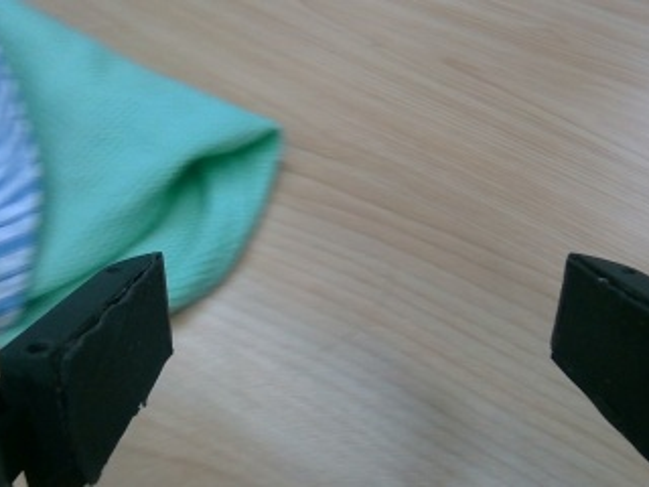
Prompt: please estimate depth for the point at column 447, row 104
[millimetres] Leave out the unit.
Response: 205

Prompt: Check whether the point at column 134, row 291 lies at a greater depth than the point at column 7, row 116. Yes or no?
Response: no

Prompt: Depth to the point at column 69, row 214, please. [millimetres] Leave out the unit.
Response: 140

Prompt: Check: the point at column 593, row 240 nearer than 70 millimetres to camera? Yes or no?
Response: no

Prompt: How far off is the point at column 69, row 214 from the point at column 134, row 291 in millimetres? Leave out the unit.
Response: 80

Prompt: Which is closest to the camera between the point at column 607, row 78 and the point at column 428, row 311?
Response: point at column 428, row 311

